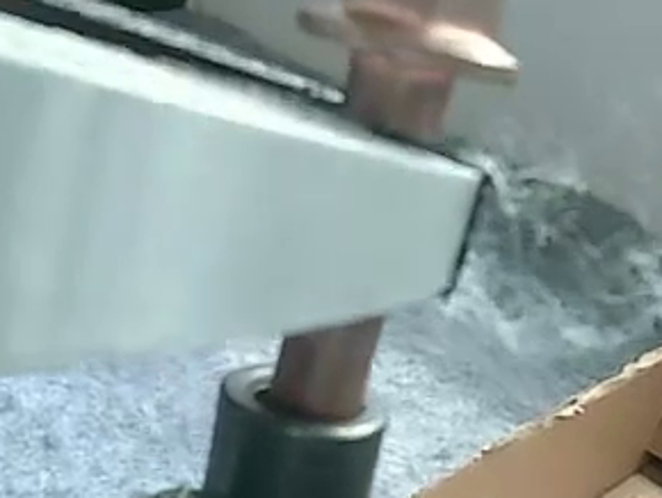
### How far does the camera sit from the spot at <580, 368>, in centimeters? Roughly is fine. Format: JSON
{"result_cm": 41}

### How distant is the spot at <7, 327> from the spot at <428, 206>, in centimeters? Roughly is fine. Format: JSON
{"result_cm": 4}

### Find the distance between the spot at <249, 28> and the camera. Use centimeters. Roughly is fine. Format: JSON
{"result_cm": 74}

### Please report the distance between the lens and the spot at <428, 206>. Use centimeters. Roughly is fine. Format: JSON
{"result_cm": 9}

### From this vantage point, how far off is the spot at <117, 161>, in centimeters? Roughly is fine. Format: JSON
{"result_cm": 6}

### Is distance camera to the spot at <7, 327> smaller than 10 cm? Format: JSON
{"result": true}

